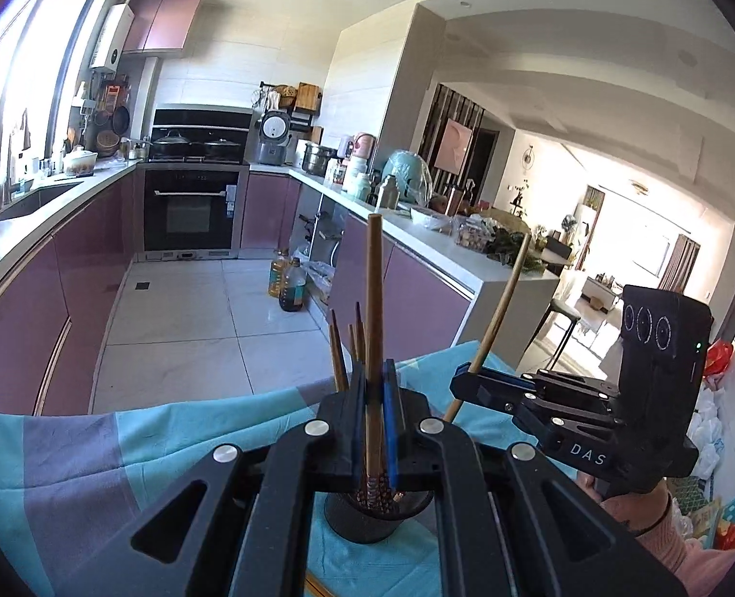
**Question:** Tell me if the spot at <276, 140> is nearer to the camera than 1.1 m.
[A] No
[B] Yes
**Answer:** A

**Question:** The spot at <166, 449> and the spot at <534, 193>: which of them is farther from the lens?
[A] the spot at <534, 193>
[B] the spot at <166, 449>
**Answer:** A

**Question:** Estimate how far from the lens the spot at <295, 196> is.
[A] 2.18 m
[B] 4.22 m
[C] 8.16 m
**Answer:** A

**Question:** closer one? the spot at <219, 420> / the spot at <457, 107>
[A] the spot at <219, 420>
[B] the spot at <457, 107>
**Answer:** A

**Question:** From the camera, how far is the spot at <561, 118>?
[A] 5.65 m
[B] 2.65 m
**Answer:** B

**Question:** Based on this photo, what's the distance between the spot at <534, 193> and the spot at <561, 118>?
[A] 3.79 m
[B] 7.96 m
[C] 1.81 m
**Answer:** C

